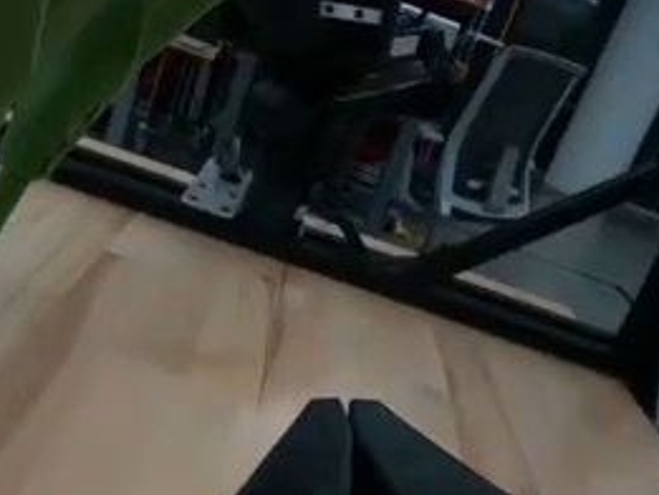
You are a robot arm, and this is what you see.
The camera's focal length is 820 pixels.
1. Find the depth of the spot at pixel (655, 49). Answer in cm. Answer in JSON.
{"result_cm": 512.6}
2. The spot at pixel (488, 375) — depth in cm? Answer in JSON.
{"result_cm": 67.3}
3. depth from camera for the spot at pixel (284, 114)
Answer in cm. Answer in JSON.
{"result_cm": 71.0}
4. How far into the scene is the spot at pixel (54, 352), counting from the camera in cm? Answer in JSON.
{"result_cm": 46.4}
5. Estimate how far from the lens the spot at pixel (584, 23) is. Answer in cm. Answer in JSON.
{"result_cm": 512.5}
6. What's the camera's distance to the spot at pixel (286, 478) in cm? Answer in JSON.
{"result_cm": 7.9}
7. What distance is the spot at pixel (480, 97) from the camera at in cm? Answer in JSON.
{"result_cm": 311.3}
